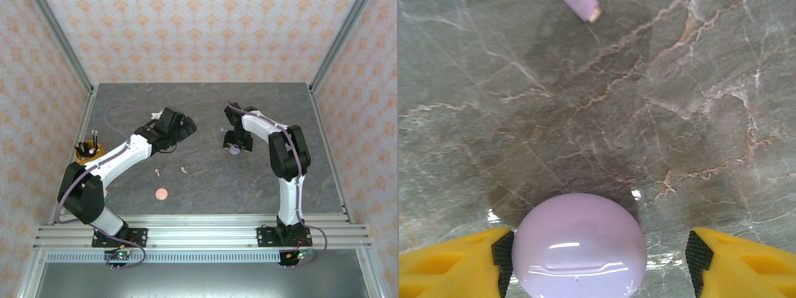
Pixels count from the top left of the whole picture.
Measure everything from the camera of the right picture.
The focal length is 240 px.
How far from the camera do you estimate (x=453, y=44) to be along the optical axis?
0.073m

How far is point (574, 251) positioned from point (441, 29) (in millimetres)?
80

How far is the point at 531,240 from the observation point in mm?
81

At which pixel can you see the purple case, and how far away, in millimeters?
(578, 244), 79 millimeters

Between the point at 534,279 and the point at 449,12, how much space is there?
88 mm

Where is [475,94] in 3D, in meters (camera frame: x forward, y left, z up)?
(0.079, 0.041, 0.017)

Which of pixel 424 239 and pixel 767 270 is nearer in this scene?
pixel 767 270

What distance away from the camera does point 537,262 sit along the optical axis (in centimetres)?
8.0

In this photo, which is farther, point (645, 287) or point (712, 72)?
point (645, 287)

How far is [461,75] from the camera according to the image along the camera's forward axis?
7.7 cm

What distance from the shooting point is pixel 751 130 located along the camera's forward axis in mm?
84

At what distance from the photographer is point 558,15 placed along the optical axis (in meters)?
0.070

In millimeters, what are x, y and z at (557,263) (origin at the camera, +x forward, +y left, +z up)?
(80, 14, -39)

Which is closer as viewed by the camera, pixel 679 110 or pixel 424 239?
pixel 679 110

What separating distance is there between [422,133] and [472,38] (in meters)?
0.038

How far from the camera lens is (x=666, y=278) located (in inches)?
4.35

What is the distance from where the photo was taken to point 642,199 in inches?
3.71

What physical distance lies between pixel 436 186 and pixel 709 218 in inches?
4.27
